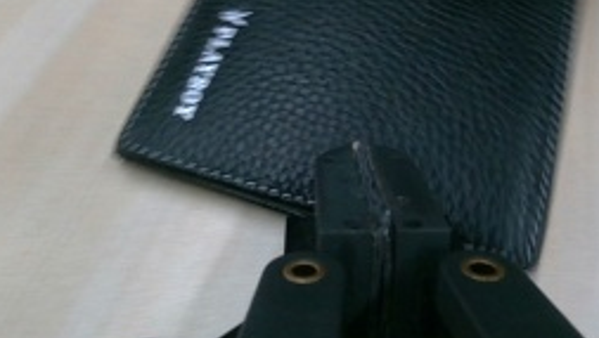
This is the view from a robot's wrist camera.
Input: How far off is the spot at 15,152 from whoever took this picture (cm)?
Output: 13.3
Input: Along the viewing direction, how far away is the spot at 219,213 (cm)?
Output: 12.5
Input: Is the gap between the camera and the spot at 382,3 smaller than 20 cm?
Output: Yes.
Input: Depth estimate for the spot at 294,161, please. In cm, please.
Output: 12.3
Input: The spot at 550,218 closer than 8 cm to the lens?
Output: No.
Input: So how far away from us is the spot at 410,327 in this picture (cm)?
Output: 7.7
